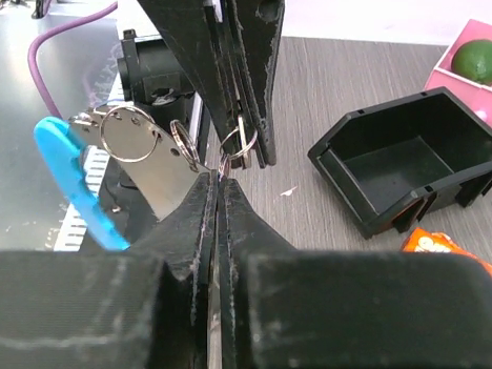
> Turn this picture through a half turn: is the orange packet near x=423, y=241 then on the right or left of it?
Left
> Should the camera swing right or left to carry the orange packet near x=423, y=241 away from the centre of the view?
Left
